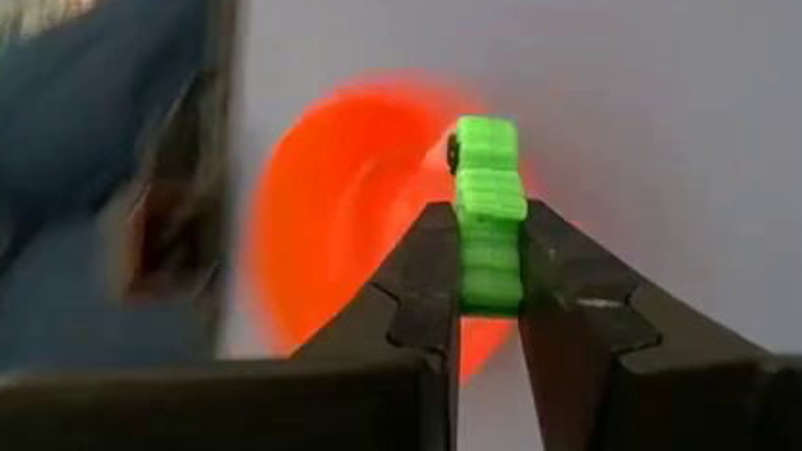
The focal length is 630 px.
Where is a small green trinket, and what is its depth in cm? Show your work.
Position in the image: (486, 206)
Opposite edges: (456, 218), (527, 213)
Span in the image = sqrt((527 - 456)**2 + (218 - 213)**2) = 71 px
Real span ~ 1.1 cm
Depth = focal length * real span / span in the image = 630 * 1.1 / 71 = 9.8 cm
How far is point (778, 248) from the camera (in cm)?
19.7
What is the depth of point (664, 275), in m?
0.213
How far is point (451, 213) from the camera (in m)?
0.098
